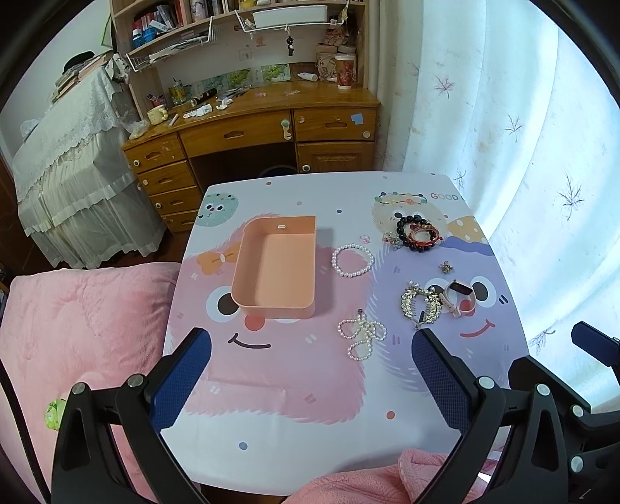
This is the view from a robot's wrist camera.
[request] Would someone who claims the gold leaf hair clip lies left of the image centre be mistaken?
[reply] yes
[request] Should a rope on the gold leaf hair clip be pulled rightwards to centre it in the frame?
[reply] no
